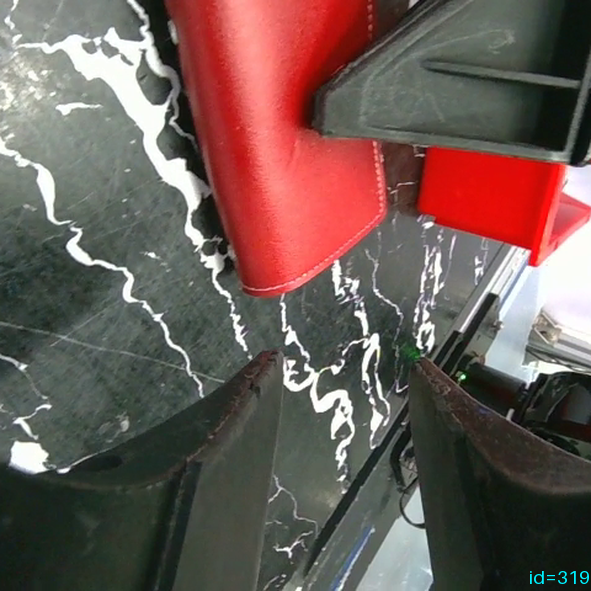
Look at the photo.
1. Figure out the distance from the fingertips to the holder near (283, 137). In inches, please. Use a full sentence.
The holder near (283, 137) sits 2.8 inches from the gripper's fingertips.
